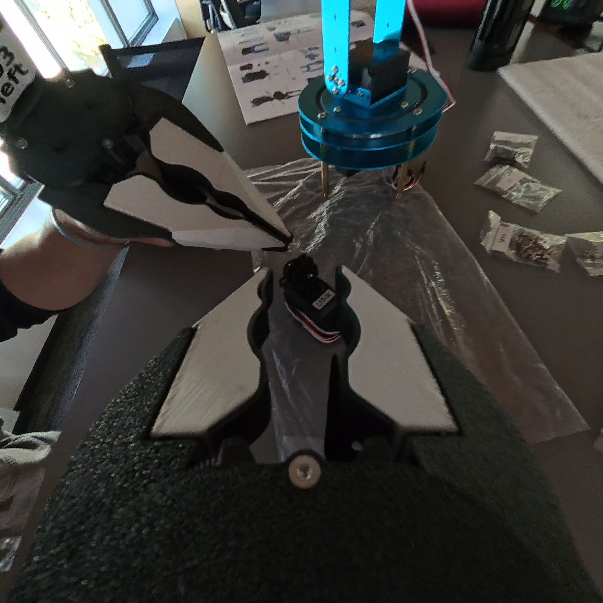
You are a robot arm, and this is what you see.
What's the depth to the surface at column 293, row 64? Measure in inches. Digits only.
17.6
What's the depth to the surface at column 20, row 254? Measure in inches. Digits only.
10.0
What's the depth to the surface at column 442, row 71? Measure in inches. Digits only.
15.0
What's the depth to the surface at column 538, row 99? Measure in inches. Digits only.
12.2
